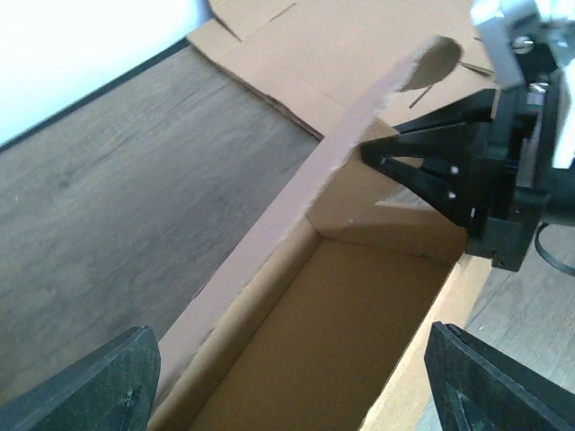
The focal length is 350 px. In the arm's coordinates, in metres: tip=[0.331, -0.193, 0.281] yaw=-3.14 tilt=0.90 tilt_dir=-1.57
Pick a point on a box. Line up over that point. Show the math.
Box: pixel (304, 336)
Spot straight below the gripper: (294, 380)
Gap right in the picture ≈ 0.009 m
Gap up in the picture ≈ 0.037 m
Picture right, in the arm's axes = (cos(yaw), sin(yaw)) = (cos(-3.14), sin(-3.14)) = (-1.000, -0.002)
Picture up, in the arm's axes = (-sin(yaw), cos(yaw)) = (0.002, -1.000)
Move = gap right · picture right + gap up · picture up = 0.009 · (-1.000, -0.002) + 0.037 · (0.002, -1.000) = (-0.009, -0.037) m
New position = tip + move = (0.331, -0.193) + (-0.009, -0.037) = (0.322, -0.230) m
Distance to move = √((-0.009)² + (-0.037)²) = 0.038 m
Lined up before moving (within 0.02 m)? 0.038 ≥ 0.02, so no
